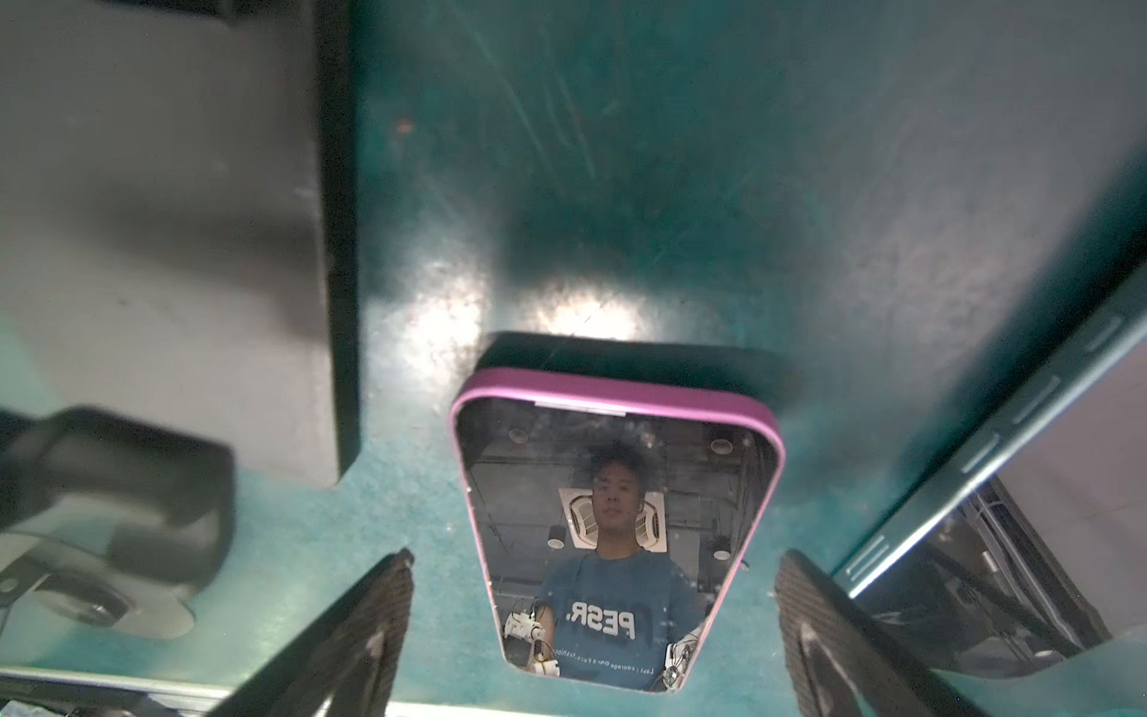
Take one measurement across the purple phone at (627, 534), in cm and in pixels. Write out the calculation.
Real size ≈ 7.1 cm
Opposite edges: (471, 516), (745, 548)
Apparent size = √((745 - 471)² + (548 - 516)²) = 276 px
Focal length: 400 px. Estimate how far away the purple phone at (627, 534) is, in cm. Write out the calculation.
Depth = focal length · real size / apparent size = 400 · 7.1 / 276 = 10.3 cm
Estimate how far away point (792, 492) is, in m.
0.10
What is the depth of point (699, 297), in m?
0.08
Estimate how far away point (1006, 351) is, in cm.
7.7
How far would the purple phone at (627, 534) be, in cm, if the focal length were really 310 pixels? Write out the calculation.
Depth = focal length · real size / apparent size = 310 · 7.1 / 276 = 8.0 cm
